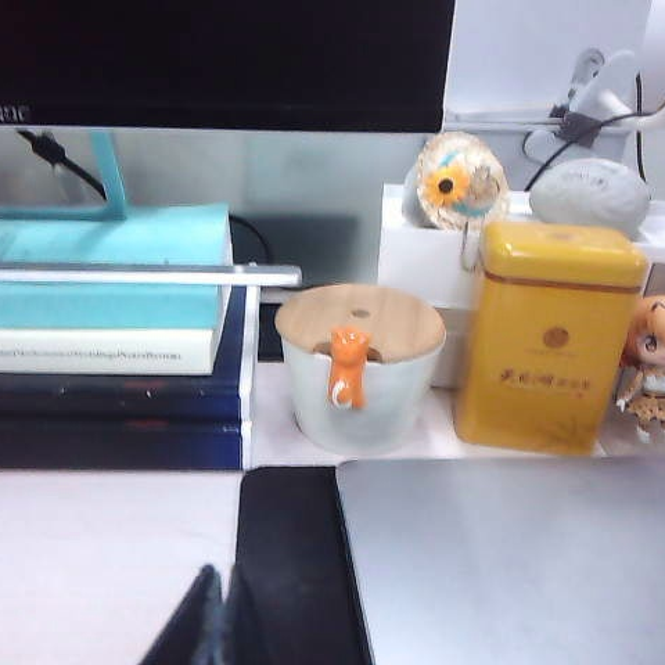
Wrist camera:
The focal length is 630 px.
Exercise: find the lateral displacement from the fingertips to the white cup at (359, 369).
Right: 1.7in.
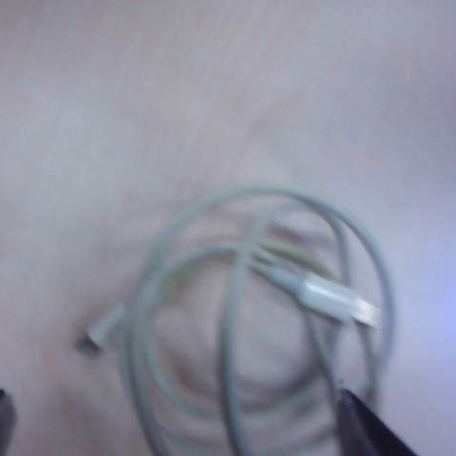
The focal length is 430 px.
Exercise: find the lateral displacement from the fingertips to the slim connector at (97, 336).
Left: 1.1in.
